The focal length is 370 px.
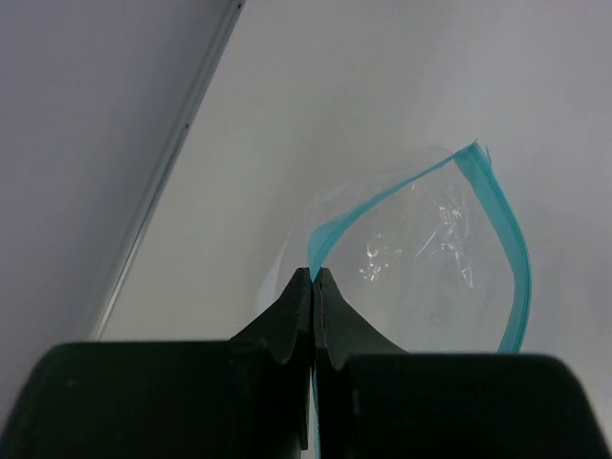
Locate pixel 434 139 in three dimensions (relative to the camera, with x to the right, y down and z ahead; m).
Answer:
(0.120, -0.088, 0.360)

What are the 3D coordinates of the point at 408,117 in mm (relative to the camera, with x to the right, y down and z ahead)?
(99, -114, 375)

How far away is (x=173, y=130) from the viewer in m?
0.497

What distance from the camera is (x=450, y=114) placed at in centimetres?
36.1

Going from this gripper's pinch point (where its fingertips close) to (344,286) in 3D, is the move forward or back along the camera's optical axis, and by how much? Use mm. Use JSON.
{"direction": "forward", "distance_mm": 196}

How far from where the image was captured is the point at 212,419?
30 millimetres

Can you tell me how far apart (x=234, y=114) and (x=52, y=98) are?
7.54 inches

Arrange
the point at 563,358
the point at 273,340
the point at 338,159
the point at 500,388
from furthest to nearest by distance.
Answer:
the point at 338,159 → the point at 563,358 → the point at 273,340 → the point at 500,388

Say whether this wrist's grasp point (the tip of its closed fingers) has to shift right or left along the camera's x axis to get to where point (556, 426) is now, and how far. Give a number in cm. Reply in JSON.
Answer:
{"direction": "right", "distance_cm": 1.9}

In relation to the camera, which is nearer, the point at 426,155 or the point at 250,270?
the point at 426,155

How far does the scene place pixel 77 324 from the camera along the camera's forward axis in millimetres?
468

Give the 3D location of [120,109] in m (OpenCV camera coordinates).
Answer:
(-0.236, -0.149, 0.458)

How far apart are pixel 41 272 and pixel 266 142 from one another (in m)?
0.298

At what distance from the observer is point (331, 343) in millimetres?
76

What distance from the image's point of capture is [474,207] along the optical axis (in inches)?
12.96

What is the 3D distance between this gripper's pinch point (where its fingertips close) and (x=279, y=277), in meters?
0.231

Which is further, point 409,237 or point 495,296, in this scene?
point 409,237

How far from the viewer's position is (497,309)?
0.993ft

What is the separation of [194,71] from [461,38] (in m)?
0.353

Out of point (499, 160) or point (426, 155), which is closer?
point (499, 160)

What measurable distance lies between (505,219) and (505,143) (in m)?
0.071

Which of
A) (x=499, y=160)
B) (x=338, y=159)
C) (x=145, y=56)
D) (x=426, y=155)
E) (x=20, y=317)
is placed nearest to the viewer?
(x=499, y=160)

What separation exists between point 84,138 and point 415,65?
0.380 meters

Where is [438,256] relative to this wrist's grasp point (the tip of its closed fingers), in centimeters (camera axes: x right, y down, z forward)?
(11.1, 0.4, 17.9)

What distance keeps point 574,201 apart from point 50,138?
0.511 meters

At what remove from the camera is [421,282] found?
0.326m

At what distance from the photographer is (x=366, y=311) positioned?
333 millimetres
